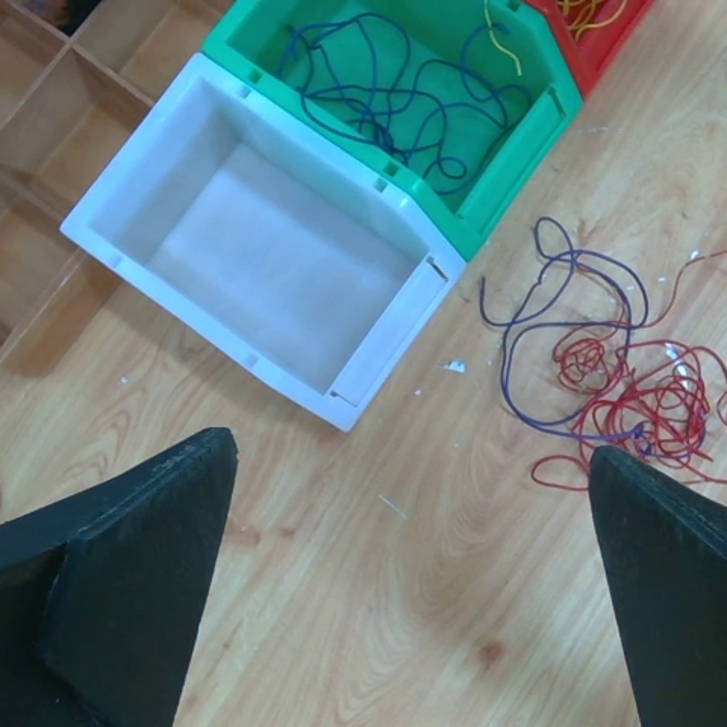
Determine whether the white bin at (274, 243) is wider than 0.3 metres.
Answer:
no
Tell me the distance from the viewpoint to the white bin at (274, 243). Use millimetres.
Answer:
approximately 413 millimetres
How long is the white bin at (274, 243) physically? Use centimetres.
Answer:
approximately 18.4 centimetres
